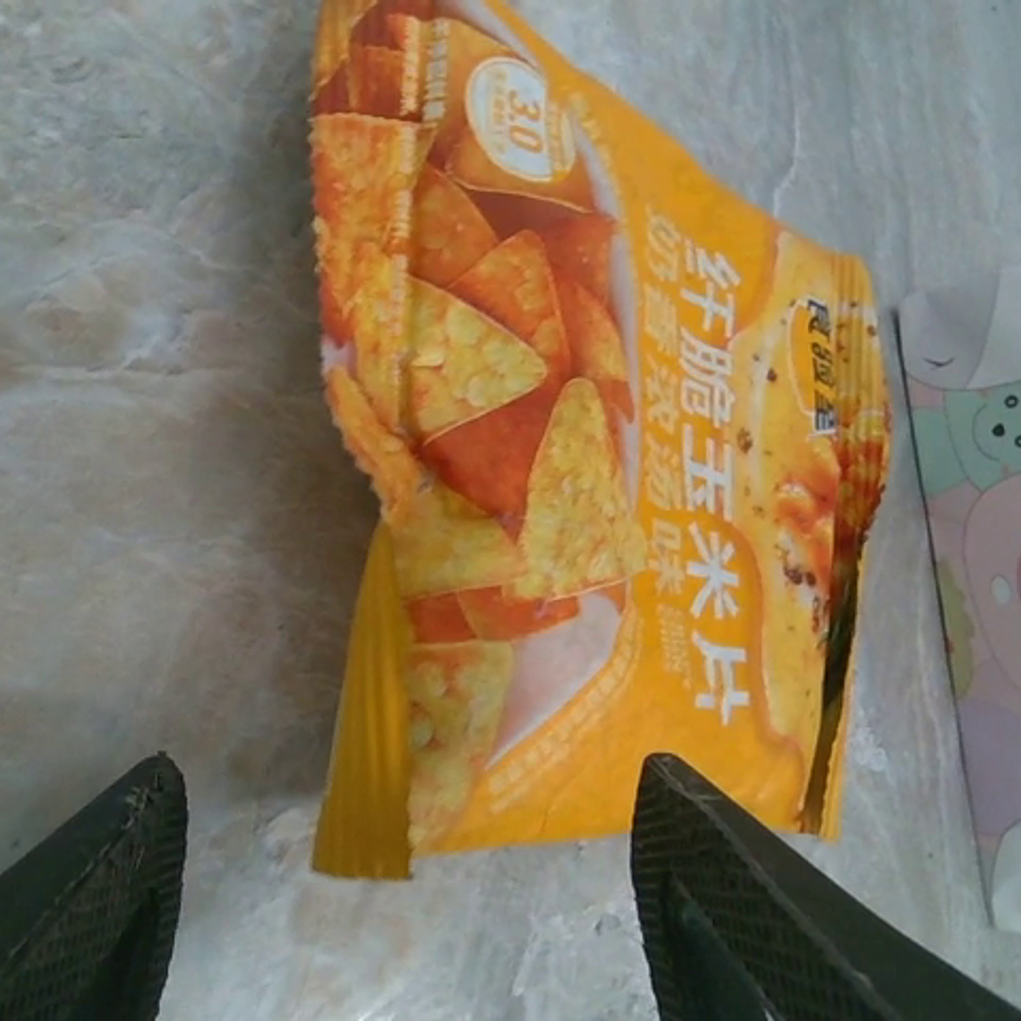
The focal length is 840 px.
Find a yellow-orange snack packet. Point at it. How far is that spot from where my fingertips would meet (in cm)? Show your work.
Where the fingertips would meet: pixel (409, 801), depth ≈ 9.6 cm
Yellow-orange snack packet: pixel (605, 392), depth ≈ 12.6 cm
Ahead = object depth - fingertip depth = 12.6 - 9.6 = 3.0 cm
Right of the fingertips ≈ 3.0 cm
Down from the fingertips ≈ -5.1 cm
Total distance = √(ahead² + right² + down²) = √(3.0² + 3.0² + (-5.1)²) = 6.6 cm
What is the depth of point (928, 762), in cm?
25.0
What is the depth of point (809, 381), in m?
0.173
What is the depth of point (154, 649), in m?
0.102
